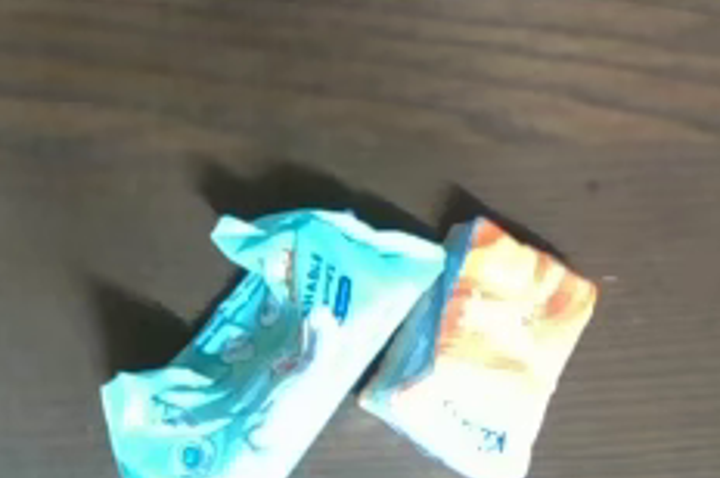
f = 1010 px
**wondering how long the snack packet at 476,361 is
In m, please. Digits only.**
0.075

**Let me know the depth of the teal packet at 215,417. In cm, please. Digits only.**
29.6

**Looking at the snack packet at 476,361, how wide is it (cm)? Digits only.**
5.1

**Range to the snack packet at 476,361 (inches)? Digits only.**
12.6

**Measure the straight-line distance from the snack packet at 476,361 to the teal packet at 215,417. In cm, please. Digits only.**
8.4

